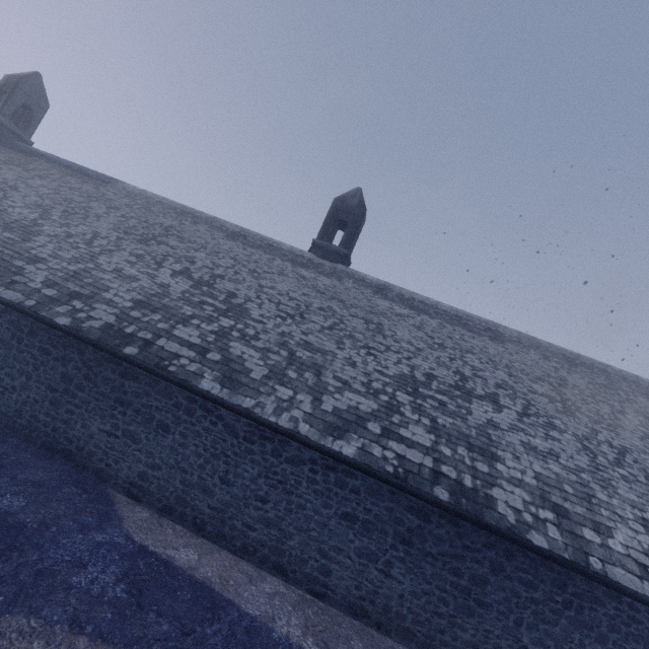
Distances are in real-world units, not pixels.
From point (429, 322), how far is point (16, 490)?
1255cm

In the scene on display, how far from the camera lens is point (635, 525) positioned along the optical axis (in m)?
7.42

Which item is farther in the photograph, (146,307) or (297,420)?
(146,307)

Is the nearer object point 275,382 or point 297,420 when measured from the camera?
point 297,420

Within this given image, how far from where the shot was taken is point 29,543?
17.3 feet

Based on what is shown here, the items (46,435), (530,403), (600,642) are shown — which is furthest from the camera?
(530,403)

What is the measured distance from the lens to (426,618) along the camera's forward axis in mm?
6590

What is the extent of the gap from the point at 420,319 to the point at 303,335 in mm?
5256

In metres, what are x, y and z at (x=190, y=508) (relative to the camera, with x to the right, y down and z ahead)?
(-3.03, 4.15, 7.31)

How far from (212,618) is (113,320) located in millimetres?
7054

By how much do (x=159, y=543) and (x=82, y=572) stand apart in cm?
150

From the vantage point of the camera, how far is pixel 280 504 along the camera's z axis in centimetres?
718

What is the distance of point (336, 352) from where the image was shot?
392 inches

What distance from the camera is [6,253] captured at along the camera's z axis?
9.85 m

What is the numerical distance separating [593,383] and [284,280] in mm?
12223

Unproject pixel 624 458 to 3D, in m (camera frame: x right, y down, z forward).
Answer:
(8.34, 3.74, 9.03)

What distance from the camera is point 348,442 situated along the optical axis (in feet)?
24.2

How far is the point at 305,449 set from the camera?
7.34 metres

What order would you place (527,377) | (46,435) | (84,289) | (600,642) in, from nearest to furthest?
(600,642) → (46,435) → (84,289) → (527,377)

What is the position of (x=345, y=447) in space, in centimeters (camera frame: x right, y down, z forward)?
(46, 275, 725)

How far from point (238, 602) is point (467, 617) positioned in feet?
15.0

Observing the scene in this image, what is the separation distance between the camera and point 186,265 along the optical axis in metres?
11.8

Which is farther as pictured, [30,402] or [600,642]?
[30,402]
